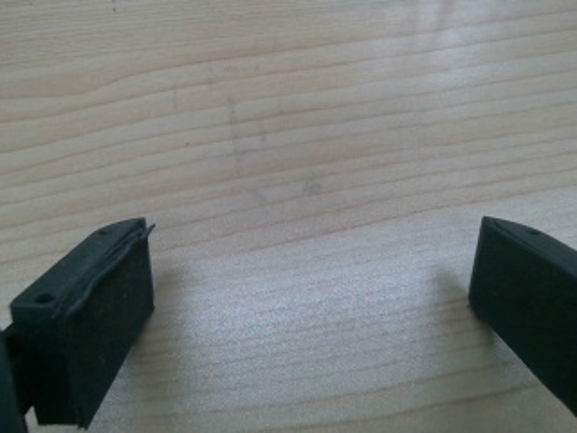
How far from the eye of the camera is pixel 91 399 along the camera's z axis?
0.07 m

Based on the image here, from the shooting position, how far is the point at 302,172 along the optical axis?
0.13 metres

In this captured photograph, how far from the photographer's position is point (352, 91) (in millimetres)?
141

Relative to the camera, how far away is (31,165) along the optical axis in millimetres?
124

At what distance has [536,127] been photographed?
13.7 cm

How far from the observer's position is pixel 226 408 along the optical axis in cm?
9.4

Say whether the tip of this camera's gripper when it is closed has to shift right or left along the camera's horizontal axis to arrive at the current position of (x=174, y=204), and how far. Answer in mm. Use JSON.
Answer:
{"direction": "left", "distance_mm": 40}

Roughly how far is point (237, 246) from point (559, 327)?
7.7 centimetres

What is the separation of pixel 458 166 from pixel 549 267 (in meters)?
0.07

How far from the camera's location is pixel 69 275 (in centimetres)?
6.5

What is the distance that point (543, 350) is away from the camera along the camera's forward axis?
72 mm

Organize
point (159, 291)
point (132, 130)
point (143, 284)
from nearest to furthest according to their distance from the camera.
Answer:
point (143, 284) < point (159, 291) < point (132, 130)

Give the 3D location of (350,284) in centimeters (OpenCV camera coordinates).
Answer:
(1.7, 1.9, 11.0)

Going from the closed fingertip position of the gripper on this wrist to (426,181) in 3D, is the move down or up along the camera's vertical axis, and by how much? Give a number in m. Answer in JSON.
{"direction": "up", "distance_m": 0.019}

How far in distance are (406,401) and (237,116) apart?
0.10m

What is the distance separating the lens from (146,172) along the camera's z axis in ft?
0.41

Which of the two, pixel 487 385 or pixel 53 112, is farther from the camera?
pixel 53 112

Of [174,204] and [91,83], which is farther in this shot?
[91,83]

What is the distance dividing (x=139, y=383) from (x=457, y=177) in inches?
4.33

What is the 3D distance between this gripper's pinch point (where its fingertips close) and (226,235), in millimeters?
23

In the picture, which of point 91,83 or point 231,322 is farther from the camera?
point 91,83

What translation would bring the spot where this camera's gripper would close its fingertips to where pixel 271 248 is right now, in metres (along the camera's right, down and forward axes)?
(-0.009, 0.002, 0.000)

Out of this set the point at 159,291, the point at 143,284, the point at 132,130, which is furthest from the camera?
the point at 132,130

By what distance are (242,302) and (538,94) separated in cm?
12.7

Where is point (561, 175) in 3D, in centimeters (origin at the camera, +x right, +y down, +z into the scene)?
(8.7, -1.3, 12.8)

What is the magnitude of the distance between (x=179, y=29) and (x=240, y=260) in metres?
0.10

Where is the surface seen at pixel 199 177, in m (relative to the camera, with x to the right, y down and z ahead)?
(-0.029, -0.012, 0.124)
